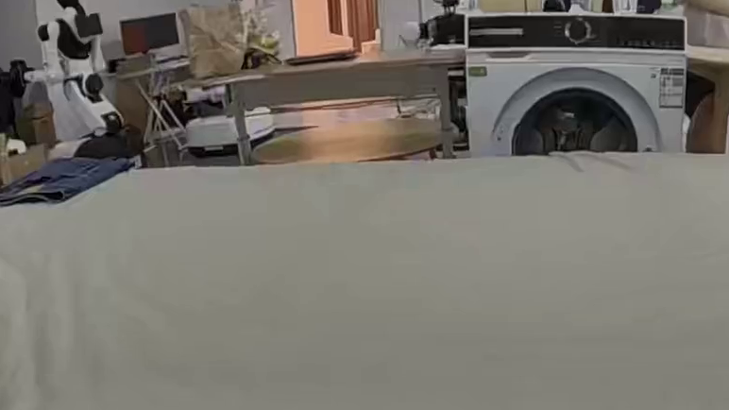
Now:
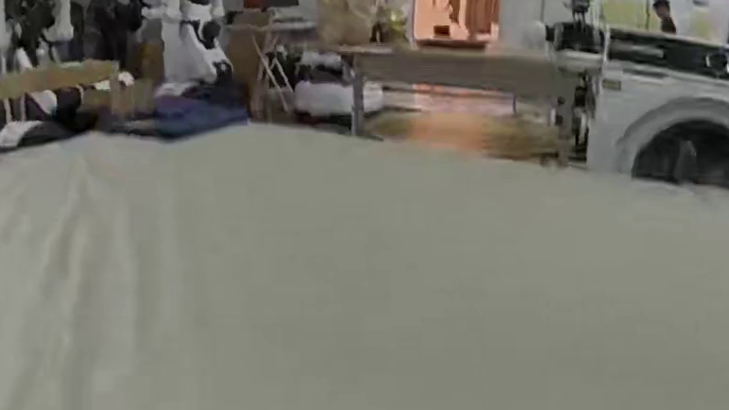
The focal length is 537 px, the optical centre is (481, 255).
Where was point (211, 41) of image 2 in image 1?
[96, 94]
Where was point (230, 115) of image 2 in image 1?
[116, 166]
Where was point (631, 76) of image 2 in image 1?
[496, 60]
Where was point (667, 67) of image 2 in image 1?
[529, 44]
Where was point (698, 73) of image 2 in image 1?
[560, 44]
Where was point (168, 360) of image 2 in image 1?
[67, 405]
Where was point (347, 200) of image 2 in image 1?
[223, 230]
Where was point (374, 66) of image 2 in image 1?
[250, 93]
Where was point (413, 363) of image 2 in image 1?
[279, 368]
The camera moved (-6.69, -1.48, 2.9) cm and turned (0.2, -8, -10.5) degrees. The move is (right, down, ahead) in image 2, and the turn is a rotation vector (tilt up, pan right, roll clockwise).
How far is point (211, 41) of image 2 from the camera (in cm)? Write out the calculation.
Match in image 1: (96, 94)
Lens distortion: too large to triangulate
Depth ≈ 339.1 cm
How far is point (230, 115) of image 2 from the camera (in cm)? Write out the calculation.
Match in image 1: (116, 166)
Lens distortion: too large to triangulate
Depth ≈ 111.6 cm
